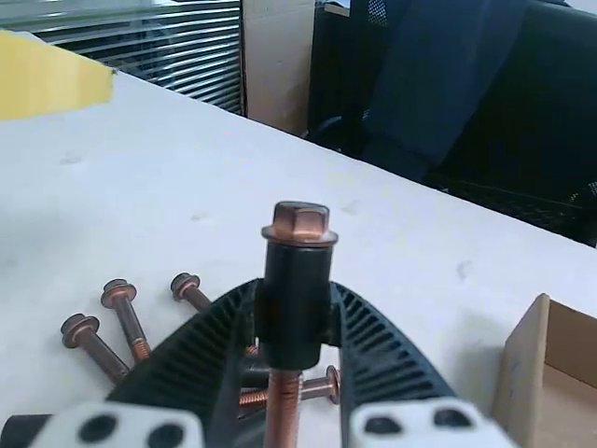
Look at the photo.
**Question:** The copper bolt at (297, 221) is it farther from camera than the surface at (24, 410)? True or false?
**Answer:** false

